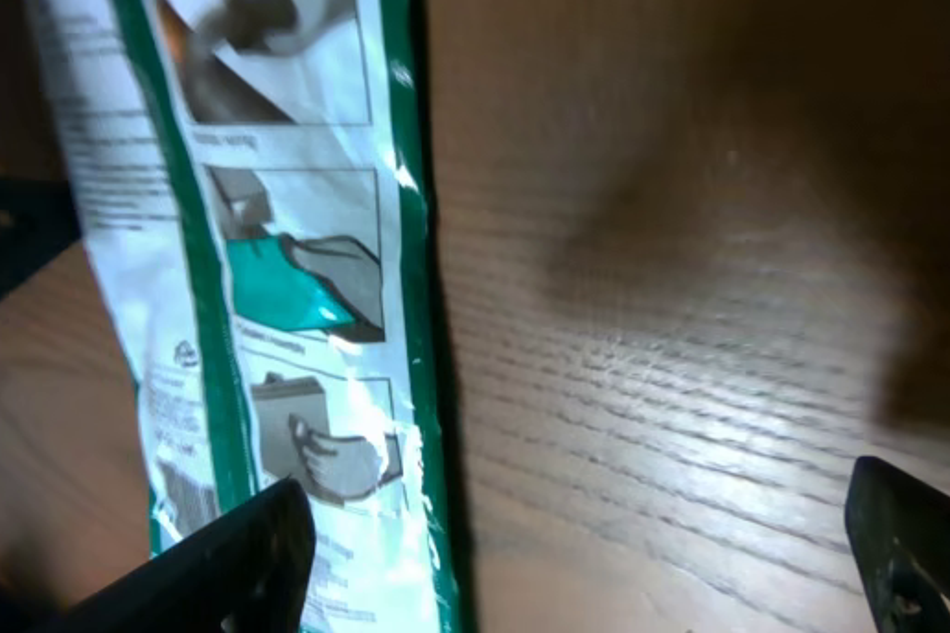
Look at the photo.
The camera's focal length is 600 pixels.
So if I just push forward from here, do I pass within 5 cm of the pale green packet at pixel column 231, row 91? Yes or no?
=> no
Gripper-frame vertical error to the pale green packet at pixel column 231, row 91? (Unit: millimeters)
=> up: 58 mm
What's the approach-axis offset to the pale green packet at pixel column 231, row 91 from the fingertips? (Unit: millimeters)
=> 81 mm
